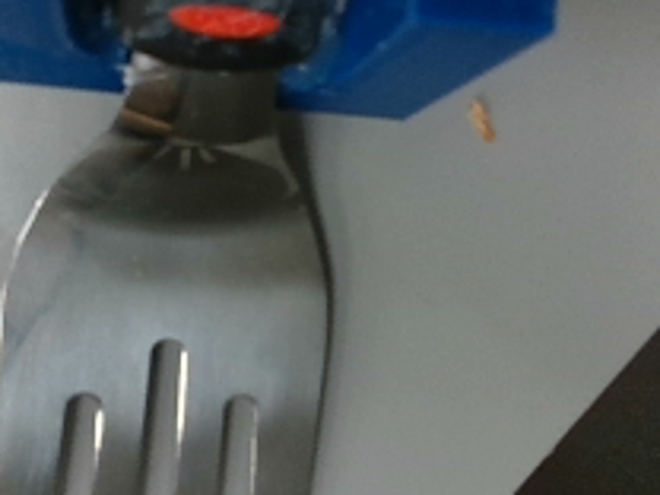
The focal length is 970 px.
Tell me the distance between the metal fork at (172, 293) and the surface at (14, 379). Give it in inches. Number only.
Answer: 0.9
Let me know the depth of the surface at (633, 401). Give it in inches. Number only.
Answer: 14.9
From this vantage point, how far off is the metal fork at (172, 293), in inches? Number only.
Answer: 4.9
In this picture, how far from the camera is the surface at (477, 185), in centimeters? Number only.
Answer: 13.4
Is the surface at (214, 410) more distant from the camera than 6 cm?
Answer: Yes.
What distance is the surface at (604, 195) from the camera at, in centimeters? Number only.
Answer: 13.8
